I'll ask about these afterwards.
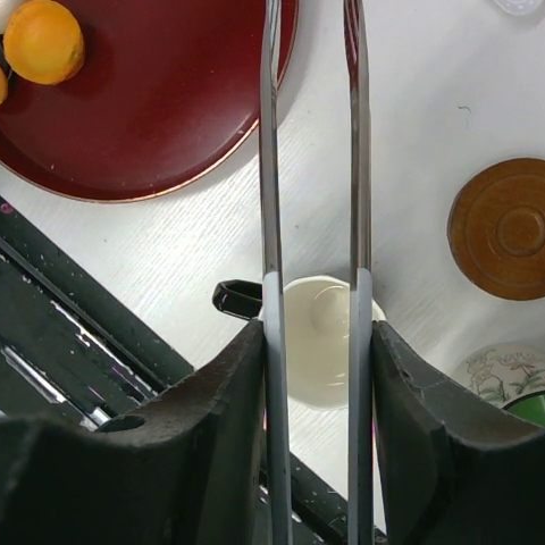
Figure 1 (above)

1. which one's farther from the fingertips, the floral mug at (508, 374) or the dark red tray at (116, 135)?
dark red tray
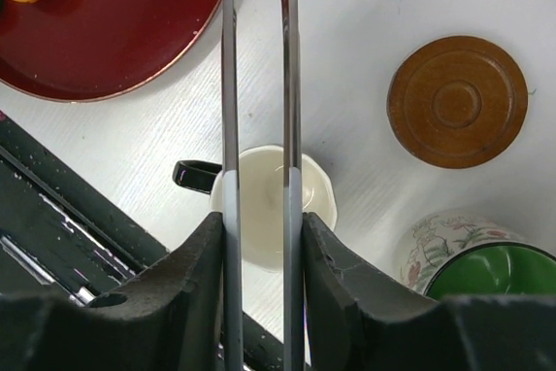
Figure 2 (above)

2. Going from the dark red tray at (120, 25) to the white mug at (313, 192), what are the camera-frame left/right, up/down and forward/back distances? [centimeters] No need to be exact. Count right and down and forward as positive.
17, 15, -12
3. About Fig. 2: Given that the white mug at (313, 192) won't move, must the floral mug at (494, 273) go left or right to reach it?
left
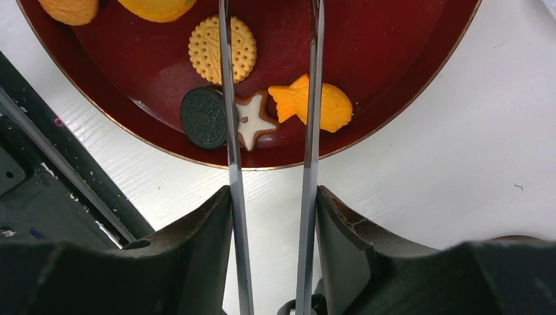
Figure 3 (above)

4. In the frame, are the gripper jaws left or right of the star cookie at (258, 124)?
right
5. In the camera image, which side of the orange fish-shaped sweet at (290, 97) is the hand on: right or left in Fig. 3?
left
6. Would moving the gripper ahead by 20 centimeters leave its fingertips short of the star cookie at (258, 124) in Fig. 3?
No.
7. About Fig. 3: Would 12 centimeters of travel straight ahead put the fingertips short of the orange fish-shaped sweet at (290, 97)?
No.
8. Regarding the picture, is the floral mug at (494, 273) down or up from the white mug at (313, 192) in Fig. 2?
down
